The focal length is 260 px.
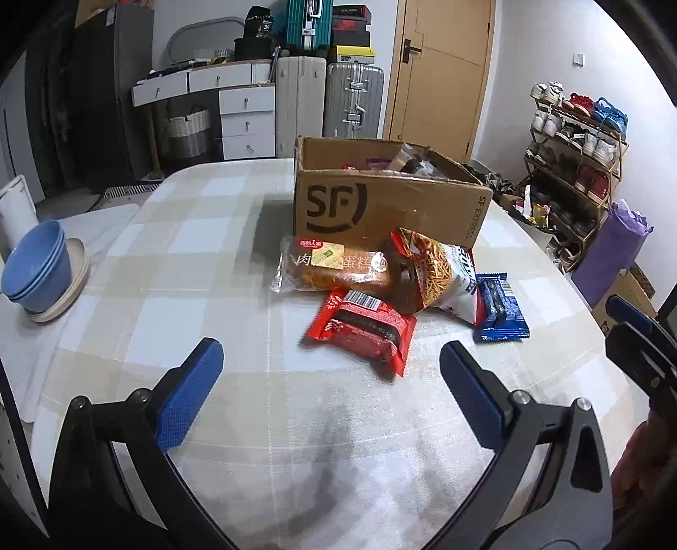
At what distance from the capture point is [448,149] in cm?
252.5

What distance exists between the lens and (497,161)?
7.427 feet

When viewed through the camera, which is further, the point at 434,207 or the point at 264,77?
the point at 264,77

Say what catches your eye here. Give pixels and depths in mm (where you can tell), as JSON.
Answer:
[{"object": "shoe rack", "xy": [580, 160]}, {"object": "red pack", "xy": [364, 330]}, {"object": "white canister", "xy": [17, 207]}, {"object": "cardboard SF box", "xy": [381, 203], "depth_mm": 251}, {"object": "noodle snack bag", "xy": [440, 270], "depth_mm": 230}, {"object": "blue pack", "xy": [499, 309]}]

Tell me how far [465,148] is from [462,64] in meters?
1.021

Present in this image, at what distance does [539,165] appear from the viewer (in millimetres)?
1393

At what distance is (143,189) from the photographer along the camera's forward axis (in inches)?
60.24

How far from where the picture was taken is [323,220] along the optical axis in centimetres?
26.0

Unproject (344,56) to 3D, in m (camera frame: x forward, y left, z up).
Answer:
(1.406, -0.065, 1.508)

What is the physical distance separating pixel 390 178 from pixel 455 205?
8.1cm

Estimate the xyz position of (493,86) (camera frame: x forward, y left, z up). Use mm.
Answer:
(1996, -1794, 2046)

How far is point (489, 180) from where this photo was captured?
194.4cm

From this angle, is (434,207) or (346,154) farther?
(346,154)

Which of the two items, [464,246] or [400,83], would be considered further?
[400,83]

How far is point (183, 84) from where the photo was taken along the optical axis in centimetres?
117.3

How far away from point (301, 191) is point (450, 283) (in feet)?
0.546

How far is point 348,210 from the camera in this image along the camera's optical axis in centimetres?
25.4

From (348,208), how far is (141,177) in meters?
2.056
